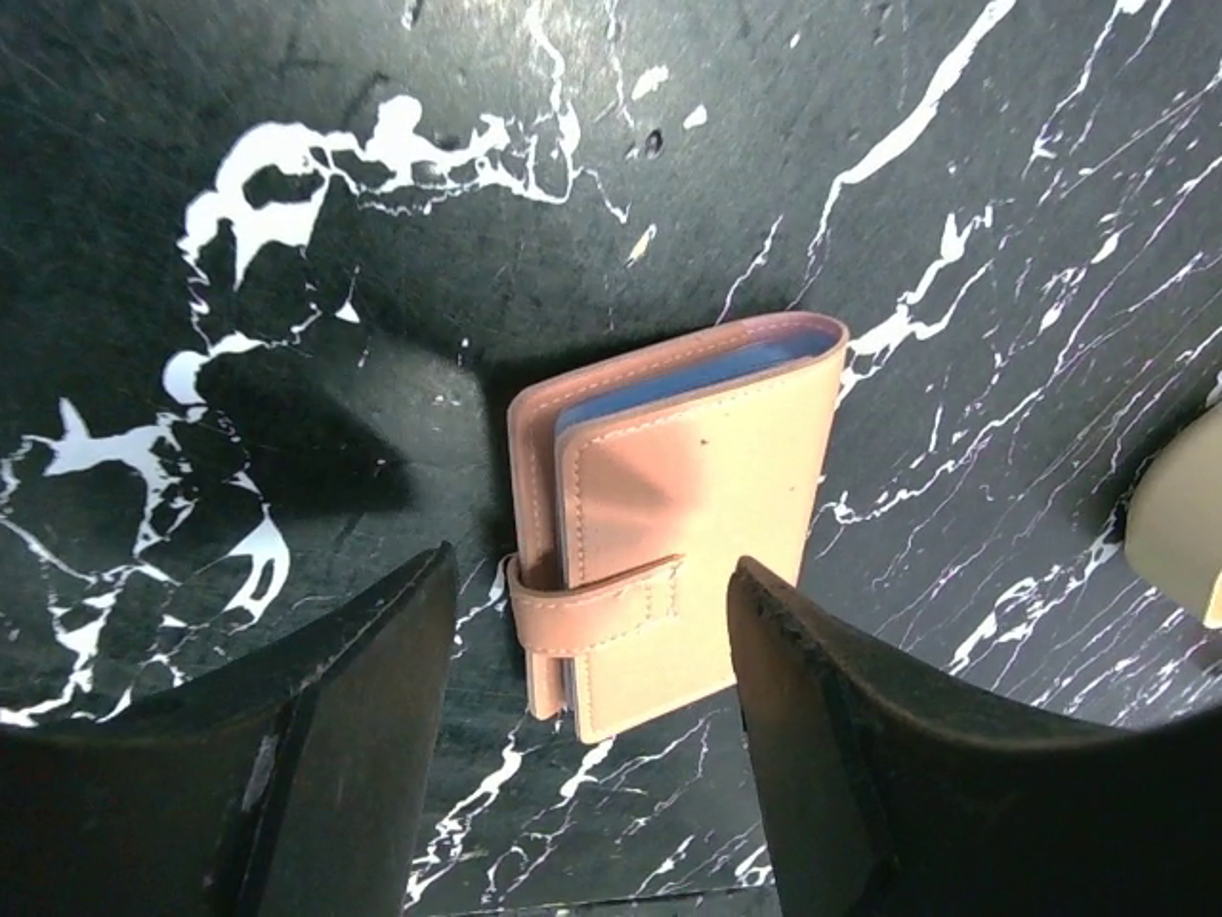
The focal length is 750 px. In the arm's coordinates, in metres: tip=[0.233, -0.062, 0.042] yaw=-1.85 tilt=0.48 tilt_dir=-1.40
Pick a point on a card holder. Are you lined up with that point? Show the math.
Card holder: pixel (642, 497)
Spot straight below the gripper: (578, 543)
Gap right in the picture ≈ 0.014 m
Gap up in the picture ≈ 0.007 m
Picture right, in the arm's axes = (cos(yaw), sin(yaw)) = (cos(-1.85), sin(-1.85)) = (-0.276, -0.961)
Picture up, in the arm's axes = (-sin(yaw), cos(yaw)) = (0.961, -0.276)
Move = gap right * picture right + gap up * picture up = 0.014 * (-0.276, -0.961) + 0.007 * (0.961, -0.276) = (0.003, -0.015) m
New position = tip + move = (0.233, -0.062) + (0.003, -0.015) = (0.236, -0.077) m
Distance to move = sqrt(0.003^2 + (-0.015)^2) = 0.015 m
Lined up (within 0.02 m)? 0.015 < 0.02, so yes
